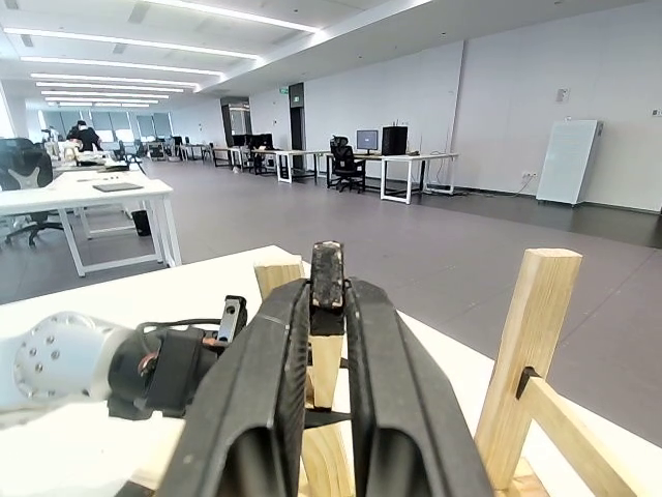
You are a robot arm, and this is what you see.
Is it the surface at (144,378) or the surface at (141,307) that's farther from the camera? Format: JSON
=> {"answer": "surface at (141,307)"}
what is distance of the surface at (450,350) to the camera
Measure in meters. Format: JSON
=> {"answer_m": 0.487}
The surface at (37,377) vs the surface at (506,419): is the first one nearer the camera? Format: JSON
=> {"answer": true}
